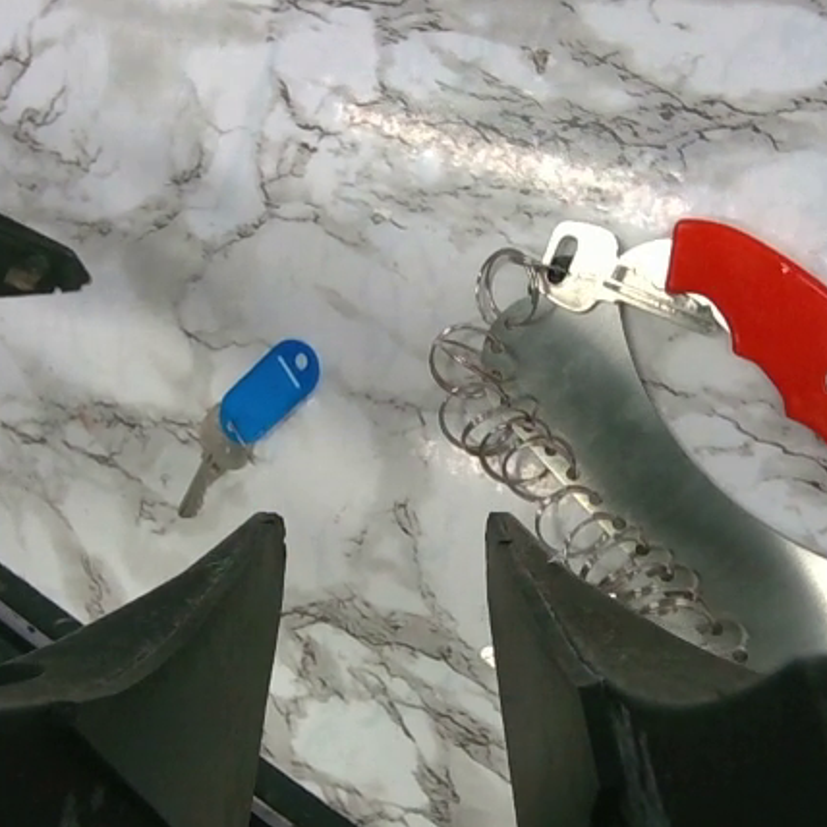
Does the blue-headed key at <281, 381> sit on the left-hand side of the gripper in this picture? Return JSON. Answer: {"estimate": true}
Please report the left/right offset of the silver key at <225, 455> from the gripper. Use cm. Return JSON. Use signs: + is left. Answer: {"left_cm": 6.6}
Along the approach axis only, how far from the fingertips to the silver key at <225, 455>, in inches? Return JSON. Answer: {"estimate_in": 4.0}
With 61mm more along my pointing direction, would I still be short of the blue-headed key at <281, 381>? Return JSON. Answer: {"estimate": true}
